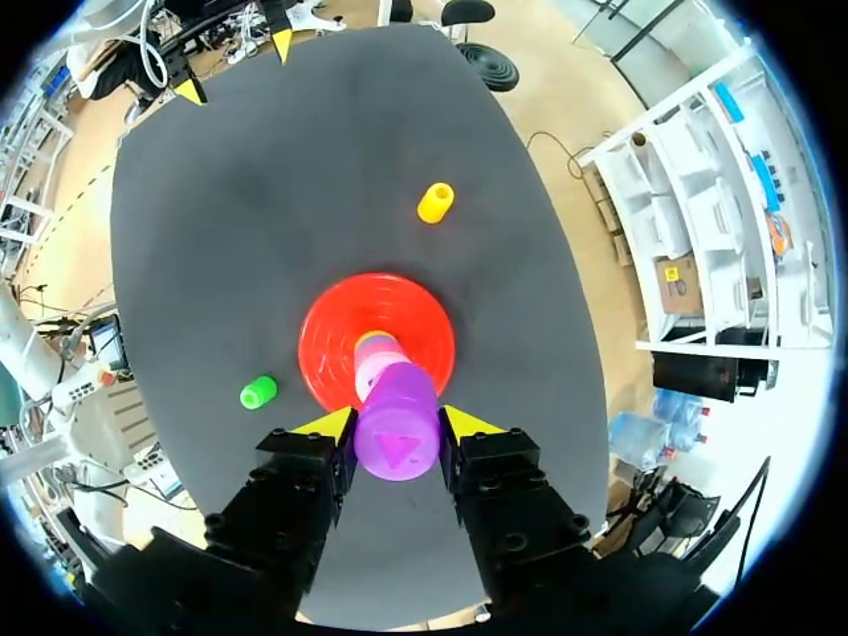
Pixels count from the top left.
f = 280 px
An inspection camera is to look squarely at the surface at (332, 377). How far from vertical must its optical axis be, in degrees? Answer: 1
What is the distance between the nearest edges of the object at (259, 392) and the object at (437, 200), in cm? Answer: 25.2
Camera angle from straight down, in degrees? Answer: 10
